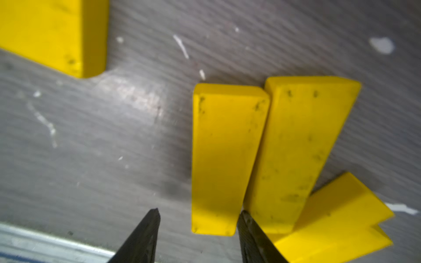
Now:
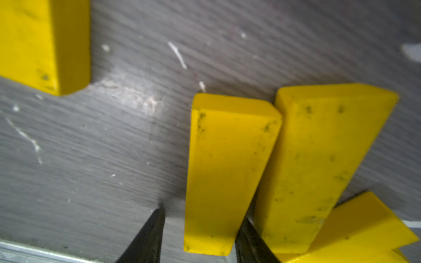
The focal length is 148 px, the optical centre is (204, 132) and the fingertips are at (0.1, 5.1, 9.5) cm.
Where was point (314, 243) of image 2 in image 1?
[298, 222]
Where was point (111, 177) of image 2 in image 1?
[119, 160]
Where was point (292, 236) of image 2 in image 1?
[278, 215]
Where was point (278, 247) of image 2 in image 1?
[265, 226]
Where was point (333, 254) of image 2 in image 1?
[317, 232]
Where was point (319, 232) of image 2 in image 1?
[302, 211]
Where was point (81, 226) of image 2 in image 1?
[88, 210]
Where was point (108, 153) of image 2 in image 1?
[117, 137]
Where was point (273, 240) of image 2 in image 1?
[262, 219]
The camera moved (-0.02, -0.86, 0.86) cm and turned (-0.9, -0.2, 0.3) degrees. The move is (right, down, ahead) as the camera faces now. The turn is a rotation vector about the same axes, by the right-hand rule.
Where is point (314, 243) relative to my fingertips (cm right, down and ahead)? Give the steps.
Same point in image 1: (298, 222)
Lens distortion: small
Without the rotation = (298, 222) rotated by (0.9, 0.2, -0.3) degrees = (298, 219)
Parallax in y = 219 - 243 = -24 px
Pixels from centre = 219 - 132 = 87 px
Depth = (focal length × move down - pixels from centre × move ahead) / parallax = (148 × (-0.86) - 87 × 0.86) / (-24) = (-127.28 - 74.82) / (-24) = -202.1 / (-24) = 8.4 cm
Right of the camera ≈ 6.3 cm
Down from the camera ≈ 5.9 cm
From the fingertips = (right, down, depth) - fingertips = (6.3, 5.9, 8.4) - (0.1, 5.1, 9.5) = (6.2, 0.8, -1.1) cm
Between the fingers? no
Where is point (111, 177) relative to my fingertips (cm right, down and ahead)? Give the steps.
Same point in image 1: (119, 160)
Lens distortion: small
Without the rotation = (119, 160) rotated by (0.9, 0.2, -0.3) degrees = (120, 158)
Parallax in y = 158 - 177 = -19 px
Pixels from centre = 158 - 132 = 26 px
Depth = (focal length × move down - pixels from centre × move ahead) / parallax = (148 × (-0.86) - 26 × 0.86) / (-19) = (-127.28 - 22.36) / (-19) = -149.64 / (-19) = 7.9 cm
Right of the camera ≈ -4.9 cm
Down from the camera ≈ 2.2 cm
From the fingertips = (right, down, depth) - fingertips = (-4.9, 2.2, 7.9) - (0.1, 5.1, 9.5) = (-5.0, -2.9, -1.6) cm
Between the fingers? no
